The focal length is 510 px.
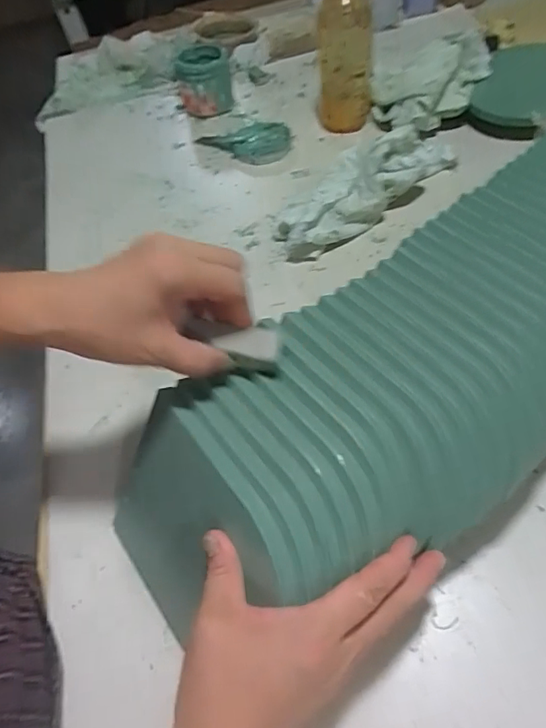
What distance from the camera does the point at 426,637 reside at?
1.154ft

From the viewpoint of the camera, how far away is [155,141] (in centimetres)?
81.2

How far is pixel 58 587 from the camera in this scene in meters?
0.411

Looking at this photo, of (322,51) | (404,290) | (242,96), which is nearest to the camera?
(404,290)

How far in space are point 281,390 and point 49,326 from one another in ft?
0.478

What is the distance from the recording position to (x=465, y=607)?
0.359 metres

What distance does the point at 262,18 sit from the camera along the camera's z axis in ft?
3.269

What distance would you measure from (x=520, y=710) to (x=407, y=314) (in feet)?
0.875

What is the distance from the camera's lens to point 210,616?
0.272 meters

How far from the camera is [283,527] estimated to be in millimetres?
301

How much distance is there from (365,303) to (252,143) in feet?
1.493

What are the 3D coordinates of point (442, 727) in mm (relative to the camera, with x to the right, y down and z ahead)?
(107, 228, 321)

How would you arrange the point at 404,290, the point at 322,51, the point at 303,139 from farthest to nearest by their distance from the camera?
the point at 303,139 > the point at 322,51 > the point at 404,290

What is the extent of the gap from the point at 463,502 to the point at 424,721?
0.142m

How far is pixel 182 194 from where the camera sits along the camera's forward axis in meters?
0.697

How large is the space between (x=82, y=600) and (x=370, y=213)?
0.475m

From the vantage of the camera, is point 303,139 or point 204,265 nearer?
point 204,265

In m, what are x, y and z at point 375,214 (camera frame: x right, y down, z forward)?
(0.120, -0.175, 0.588)

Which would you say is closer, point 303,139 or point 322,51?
point 322,51

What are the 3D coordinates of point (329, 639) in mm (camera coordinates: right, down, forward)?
(30, 143, 267)

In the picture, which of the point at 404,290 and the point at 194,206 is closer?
the point at 404,290

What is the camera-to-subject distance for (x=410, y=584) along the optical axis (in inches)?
11.94

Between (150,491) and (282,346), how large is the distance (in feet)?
0.475
